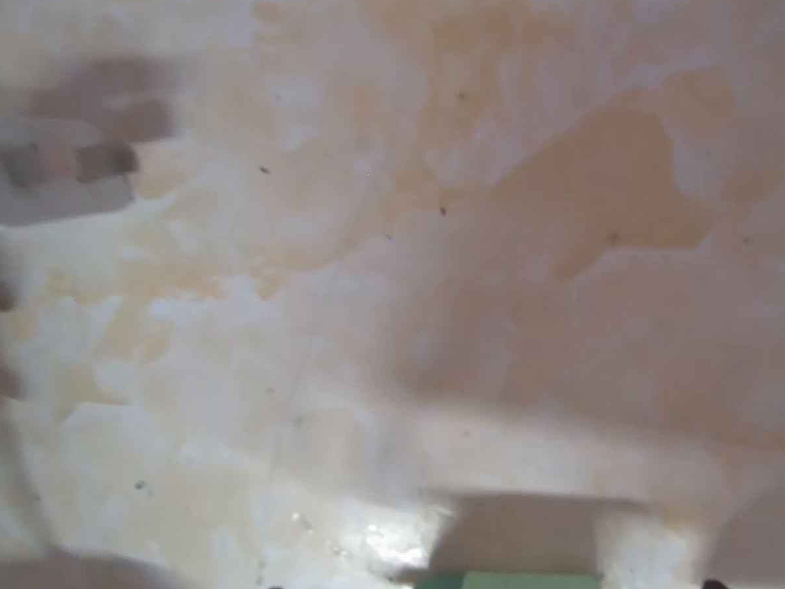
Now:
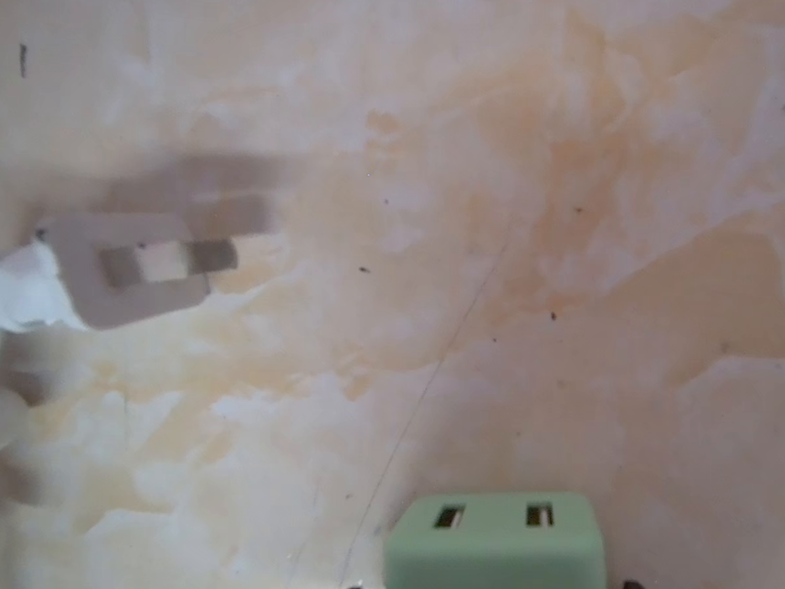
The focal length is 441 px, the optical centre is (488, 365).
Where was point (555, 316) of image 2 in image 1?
[445, 211]
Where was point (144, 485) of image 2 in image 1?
[103, 381]
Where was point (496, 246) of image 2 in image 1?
[384, 140]
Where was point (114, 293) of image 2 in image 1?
[21, 193]
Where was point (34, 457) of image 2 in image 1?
[13, 356]
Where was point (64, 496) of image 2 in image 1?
[42, 390]
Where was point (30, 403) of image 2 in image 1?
[2, 308]
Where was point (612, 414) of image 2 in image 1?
[503, 309]
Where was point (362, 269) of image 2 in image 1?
[263, 169]
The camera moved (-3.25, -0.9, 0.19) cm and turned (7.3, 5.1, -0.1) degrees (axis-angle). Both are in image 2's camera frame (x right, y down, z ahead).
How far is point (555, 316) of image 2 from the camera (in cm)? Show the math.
In image 1: (445, 211)
Lens distortion: small, but non-square pixels can throw off triangulation
Estimated depth ≈ 9.6 cm
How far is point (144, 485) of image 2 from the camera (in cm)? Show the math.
In image 1: (103, 381)
Lens distortion: small
Without the rotation = (103, 381) rotated by (-7.3, -5.1, 0.1) degrees = (22, 441)
Parallax in x = 22 - 144 = -122 px
Pixels from centre = 22 - 488 = -466 px
Depth = (focal length · move right - pixels from centre · move ahead) / parallax = (441 · (-3.25) - (-466) · 0.19) / (-122) = (-1433.25 - (-88.54)) / (-122) = -1344.71 / (-122) = 11.0 cm
